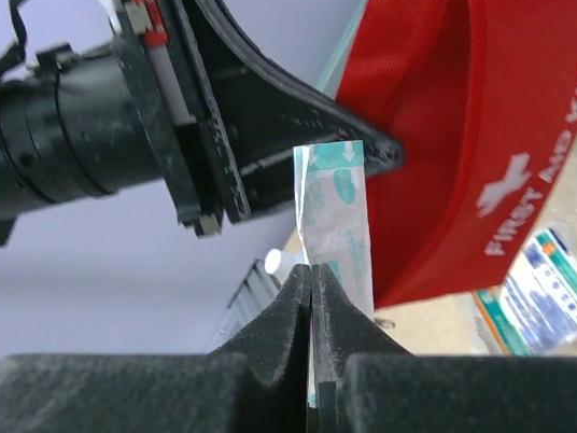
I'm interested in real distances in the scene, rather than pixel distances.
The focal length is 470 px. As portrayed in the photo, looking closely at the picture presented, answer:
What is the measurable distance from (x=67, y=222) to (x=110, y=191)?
460 millimetres

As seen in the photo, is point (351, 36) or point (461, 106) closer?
point (461, 106)

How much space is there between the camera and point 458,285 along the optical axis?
0.861 feet

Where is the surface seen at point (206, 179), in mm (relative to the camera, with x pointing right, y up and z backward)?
(-34, 15, -195)

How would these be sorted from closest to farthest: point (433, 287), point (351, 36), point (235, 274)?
point (433, 287) → point (351, 36) → point (235, 274)

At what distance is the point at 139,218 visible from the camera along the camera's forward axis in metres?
0.648

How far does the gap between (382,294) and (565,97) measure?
0.126m

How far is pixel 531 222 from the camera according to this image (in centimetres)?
24.6

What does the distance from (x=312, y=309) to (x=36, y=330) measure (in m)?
0.683

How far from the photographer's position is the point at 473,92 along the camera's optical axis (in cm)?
17.5

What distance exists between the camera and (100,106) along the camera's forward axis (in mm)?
183

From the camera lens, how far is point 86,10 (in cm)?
52.1

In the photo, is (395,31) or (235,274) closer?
(395,31)

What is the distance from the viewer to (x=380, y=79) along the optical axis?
0.195m

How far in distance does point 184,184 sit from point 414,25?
0.110 m

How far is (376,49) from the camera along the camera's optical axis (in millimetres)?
190

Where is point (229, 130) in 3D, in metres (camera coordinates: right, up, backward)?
(-0.024, 0.035, -0.195)

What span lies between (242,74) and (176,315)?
616 millimetres

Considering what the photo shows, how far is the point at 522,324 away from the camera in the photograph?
361mm

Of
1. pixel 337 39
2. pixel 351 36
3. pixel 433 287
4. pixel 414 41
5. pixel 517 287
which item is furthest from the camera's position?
pixel 337 39

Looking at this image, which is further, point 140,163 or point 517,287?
point 517,287

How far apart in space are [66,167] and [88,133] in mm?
18

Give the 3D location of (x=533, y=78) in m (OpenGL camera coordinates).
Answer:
(0.100, 0.057, -0.186)
